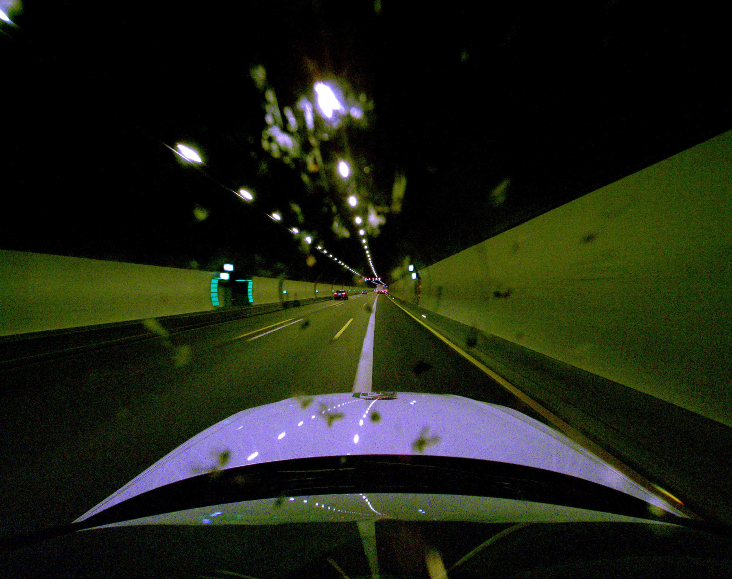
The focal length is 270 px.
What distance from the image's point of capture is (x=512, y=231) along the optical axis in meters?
7.27

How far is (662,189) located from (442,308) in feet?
38.6

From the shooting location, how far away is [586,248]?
492 cm

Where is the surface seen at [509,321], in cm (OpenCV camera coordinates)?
(378, 91, 751)

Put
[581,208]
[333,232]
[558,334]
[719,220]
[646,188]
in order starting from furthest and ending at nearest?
[333,232] → [558,334] → [581,208] → [646,188] → [719,220]

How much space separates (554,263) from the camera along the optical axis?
5821 mm

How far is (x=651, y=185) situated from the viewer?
143 inches

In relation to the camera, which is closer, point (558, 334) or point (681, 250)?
point (681, 250)

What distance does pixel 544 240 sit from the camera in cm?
605

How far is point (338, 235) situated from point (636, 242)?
31332mm

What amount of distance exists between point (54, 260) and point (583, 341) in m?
17.7

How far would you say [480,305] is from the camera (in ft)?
32.0

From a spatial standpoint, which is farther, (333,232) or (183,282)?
(333,232)

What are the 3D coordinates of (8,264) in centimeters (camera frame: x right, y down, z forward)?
(-1282, -81, 969)

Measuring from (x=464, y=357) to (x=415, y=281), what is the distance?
2037 cm

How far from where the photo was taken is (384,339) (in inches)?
325

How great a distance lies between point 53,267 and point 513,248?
55.9ft

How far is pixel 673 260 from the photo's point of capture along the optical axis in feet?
11.5

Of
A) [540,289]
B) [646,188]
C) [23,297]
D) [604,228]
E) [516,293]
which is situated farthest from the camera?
[23,297]

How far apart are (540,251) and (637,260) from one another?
7.57 feet

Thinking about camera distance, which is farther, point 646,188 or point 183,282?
point 183,282

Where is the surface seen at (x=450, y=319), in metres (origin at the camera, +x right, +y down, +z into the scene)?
(3.73, 1.46, 12.95)

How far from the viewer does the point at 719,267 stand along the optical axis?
3.02 m
